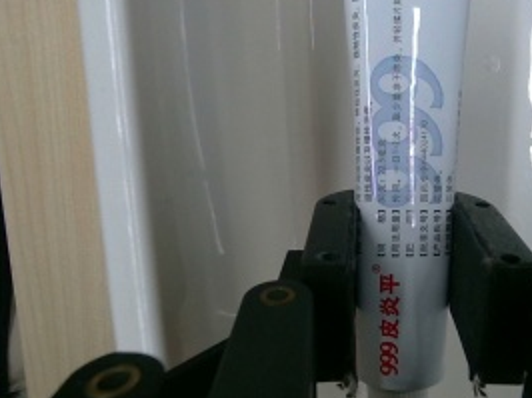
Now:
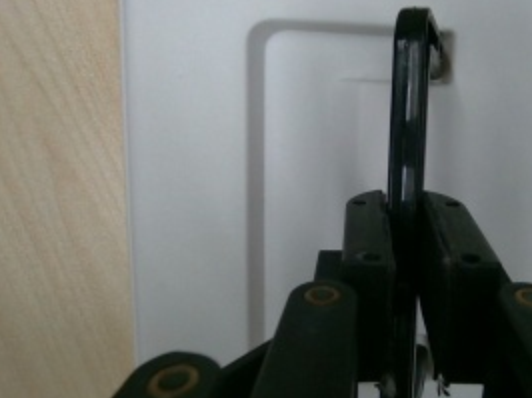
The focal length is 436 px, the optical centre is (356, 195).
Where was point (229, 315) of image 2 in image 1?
out of view
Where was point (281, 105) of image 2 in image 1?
out of view
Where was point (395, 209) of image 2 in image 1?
on the gripper
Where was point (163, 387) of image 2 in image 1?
on the gripper
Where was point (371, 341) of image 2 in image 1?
on the gripper
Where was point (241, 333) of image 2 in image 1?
out of view
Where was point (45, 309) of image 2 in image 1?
out of view
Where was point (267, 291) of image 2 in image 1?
out of view
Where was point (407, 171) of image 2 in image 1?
moved
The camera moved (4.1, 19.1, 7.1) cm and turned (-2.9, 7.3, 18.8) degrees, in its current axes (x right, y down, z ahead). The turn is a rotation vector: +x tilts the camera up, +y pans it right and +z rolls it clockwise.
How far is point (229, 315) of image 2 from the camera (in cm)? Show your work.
Match in image 1: out of view, so can't triangulate
Depth ≈ 16.1 cm
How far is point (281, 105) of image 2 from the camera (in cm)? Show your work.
Match in image 1: out of view, so can't triangulate
Depth ≈ 15.0 cm
